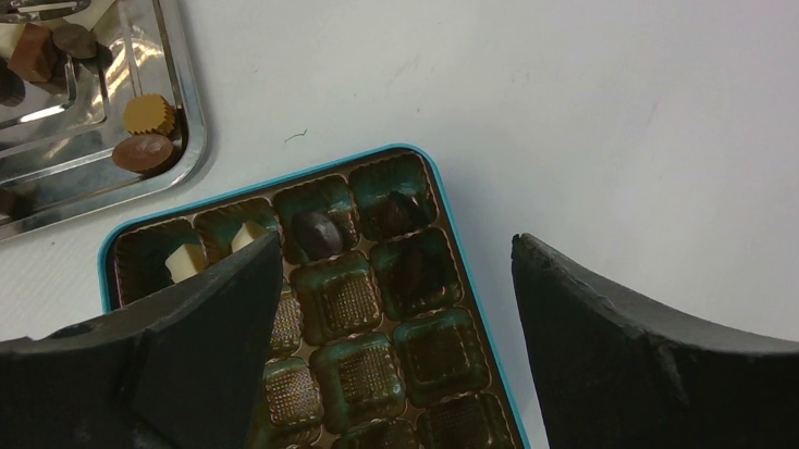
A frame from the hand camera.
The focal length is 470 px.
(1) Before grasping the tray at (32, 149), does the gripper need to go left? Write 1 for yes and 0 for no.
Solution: 1
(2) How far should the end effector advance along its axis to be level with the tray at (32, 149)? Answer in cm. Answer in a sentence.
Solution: The fingertips would come level with the tray at (32, 149) after a forward move of 14.0 centimeters.
